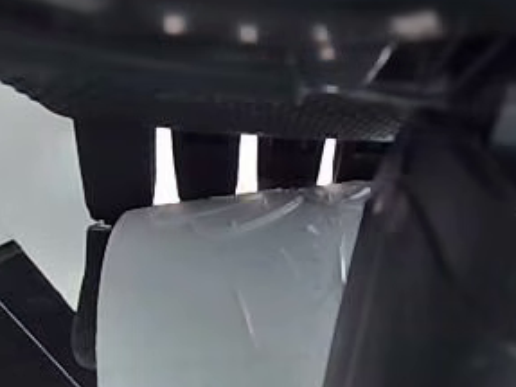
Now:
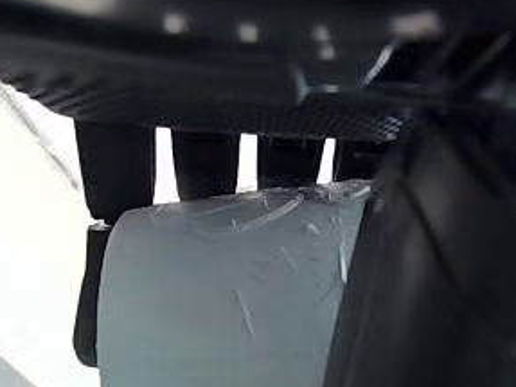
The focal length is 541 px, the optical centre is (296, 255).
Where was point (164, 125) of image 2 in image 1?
on the gripper
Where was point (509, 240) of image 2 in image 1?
on the gripper
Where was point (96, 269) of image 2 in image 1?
on the gripper
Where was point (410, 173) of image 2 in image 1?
on the gripper
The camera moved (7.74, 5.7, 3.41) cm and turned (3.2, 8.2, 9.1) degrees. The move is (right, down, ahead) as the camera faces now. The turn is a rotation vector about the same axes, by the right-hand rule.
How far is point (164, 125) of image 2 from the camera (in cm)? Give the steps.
In image 1: it moves with the camera, so can't triangulate
Depth by eye ≈ 8.9 cm
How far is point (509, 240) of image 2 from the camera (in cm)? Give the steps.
In image 1: it moves with the camera, so can't triangulate
Depth by eye ≈ 5.4 cm
